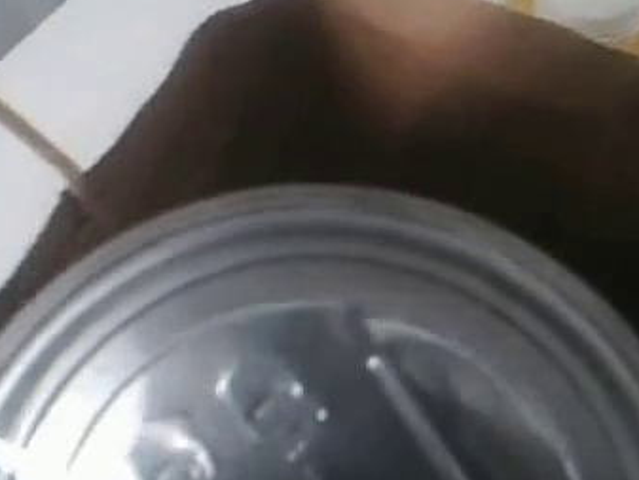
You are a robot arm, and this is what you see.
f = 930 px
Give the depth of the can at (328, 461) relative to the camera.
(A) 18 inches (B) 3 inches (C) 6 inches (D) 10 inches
(B) 3 inches
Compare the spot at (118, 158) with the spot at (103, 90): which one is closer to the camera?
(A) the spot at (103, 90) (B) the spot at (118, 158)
(B) the spot at (118, 158)
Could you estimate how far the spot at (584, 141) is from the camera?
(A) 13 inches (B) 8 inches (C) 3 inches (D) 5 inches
(B) 8 inches
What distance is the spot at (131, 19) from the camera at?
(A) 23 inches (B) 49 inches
(A) 23 inches
